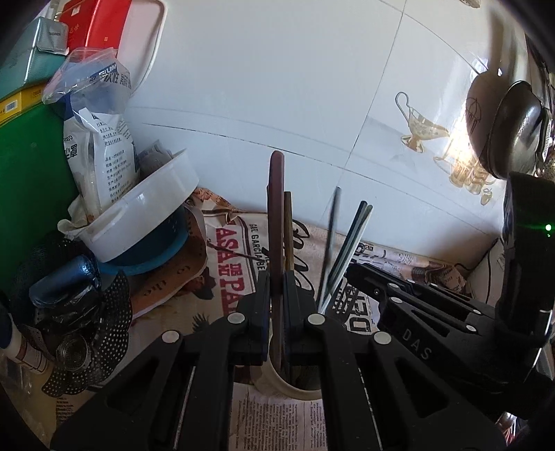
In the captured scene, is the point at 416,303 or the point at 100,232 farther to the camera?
the point at 100,232

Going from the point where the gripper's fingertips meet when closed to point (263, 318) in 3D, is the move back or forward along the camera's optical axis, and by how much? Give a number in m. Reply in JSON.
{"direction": "back", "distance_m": 0.053}

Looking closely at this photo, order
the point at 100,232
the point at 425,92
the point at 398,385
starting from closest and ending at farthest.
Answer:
the point at 398,385
the point at 100,232
the point at 425,92

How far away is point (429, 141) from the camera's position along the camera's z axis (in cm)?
27.3

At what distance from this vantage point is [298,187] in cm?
34.6

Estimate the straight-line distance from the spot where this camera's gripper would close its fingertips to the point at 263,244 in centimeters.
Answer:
25.4

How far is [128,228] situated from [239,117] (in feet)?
0.698

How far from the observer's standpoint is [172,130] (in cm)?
28.8

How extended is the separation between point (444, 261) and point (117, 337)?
0.674 m

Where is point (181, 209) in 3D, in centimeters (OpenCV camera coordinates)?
(-13.0, -1.9, 26.7)

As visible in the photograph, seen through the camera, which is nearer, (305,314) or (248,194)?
(305,314)

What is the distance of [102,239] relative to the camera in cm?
15.8

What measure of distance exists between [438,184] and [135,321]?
0.543m

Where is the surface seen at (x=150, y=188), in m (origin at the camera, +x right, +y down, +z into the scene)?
(-0.120, -0.033, 0.173)

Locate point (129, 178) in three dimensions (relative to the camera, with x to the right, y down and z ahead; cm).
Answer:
(-18.0, -5.4, 21.0)

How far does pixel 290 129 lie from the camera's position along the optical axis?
28.9cm

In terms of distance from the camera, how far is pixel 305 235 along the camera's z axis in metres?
0.360

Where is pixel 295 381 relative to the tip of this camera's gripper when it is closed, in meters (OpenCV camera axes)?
(0.020, 0.148, 0.067)

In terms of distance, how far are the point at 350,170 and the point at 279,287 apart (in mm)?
267

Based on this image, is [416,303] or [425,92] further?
[425,92]

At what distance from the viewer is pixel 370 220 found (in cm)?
37.9

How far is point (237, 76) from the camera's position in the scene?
241 millimetres

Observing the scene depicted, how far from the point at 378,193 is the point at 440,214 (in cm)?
17.4

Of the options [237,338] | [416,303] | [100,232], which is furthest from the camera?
[100,232]

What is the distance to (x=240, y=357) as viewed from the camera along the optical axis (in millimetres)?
65

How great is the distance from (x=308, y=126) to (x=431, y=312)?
0.907 ft

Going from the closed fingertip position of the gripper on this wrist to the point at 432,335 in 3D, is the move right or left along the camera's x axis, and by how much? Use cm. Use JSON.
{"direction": "right", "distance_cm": 6.6}
